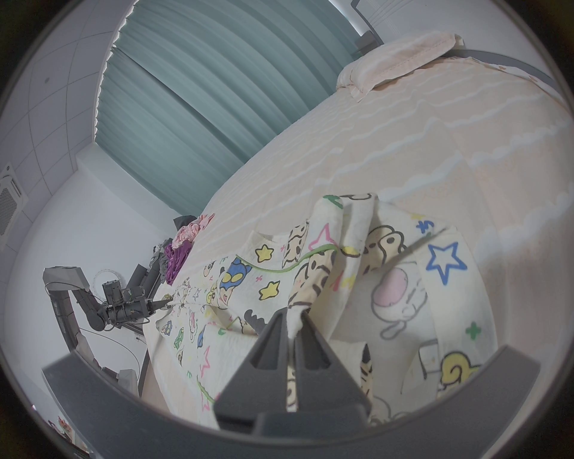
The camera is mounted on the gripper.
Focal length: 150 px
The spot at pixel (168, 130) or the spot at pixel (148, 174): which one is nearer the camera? The spot at pixel (168, 130)
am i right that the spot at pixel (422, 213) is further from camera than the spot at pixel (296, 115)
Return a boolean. False
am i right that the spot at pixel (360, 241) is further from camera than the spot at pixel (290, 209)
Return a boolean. False
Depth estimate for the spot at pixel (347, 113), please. 33.1 cm
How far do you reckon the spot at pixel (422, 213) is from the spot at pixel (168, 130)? 219.3 cm
